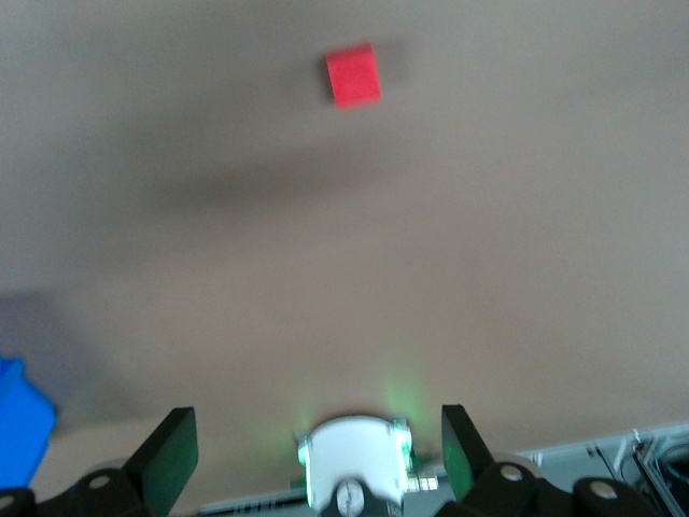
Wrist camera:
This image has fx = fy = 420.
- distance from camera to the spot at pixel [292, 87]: 0.341 metres
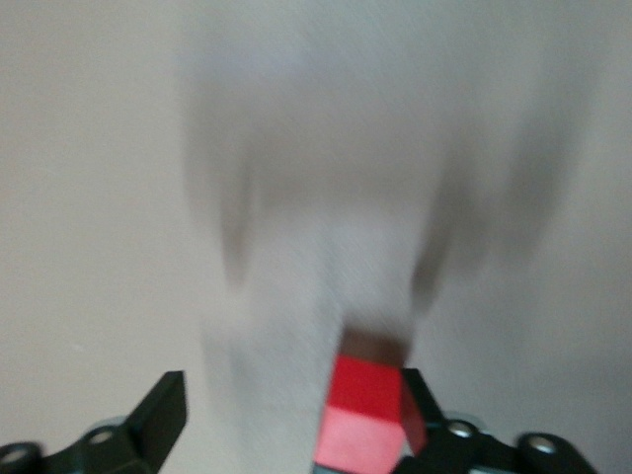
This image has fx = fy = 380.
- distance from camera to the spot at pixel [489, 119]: 0.143 metres
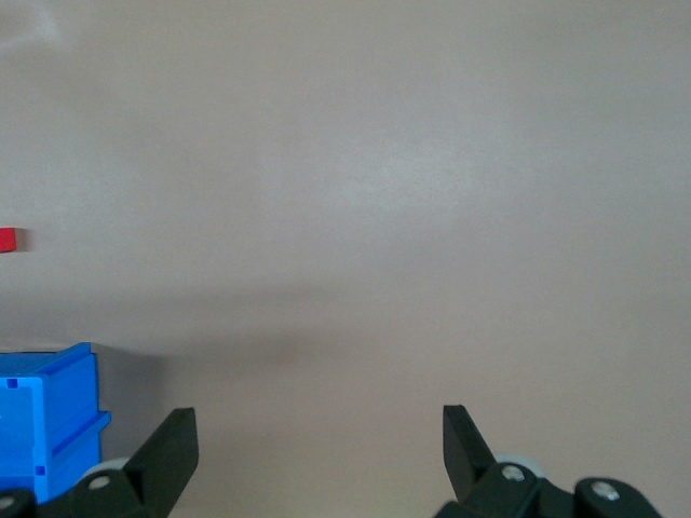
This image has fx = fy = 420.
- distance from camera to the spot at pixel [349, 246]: 0.659 metres
